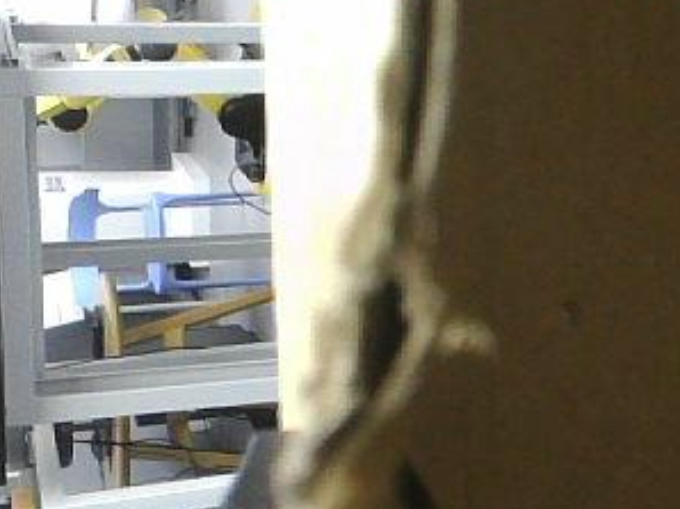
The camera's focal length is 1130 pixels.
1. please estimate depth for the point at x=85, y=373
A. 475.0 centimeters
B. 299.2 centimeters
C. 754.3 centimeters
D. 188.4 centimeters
D
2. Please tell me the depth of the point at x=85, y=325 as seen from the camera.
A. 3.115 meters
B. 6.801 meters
A
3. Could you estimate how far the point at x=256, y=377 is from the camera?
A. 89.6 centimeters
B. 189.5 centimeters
B
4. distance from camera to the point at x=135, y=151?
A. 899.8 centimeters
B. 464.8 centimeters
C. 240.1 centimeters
B
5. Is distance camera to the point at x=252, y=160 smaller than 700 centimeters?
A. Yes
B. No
A
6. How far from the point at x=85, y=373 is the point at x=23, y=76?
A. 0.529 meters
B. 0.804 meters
A
